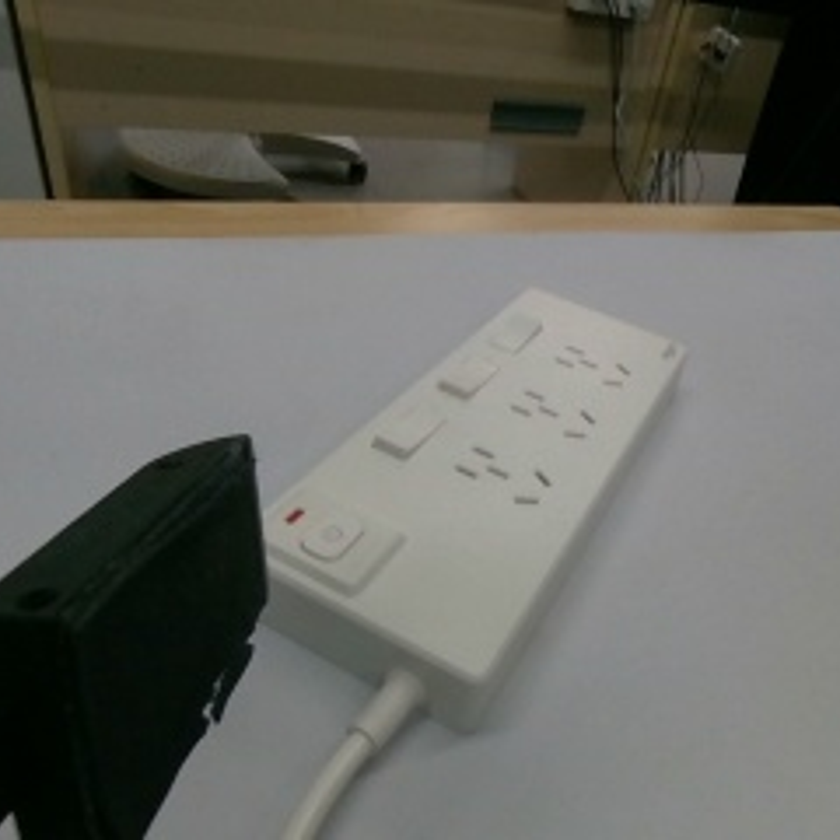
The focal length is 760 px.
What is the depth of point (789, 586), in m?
0.281
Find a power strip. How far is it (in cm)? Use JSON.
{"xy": [428, 526], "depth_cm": 23.9}
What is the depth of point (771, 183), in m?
1.553
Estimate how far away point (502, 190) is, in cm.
224.0
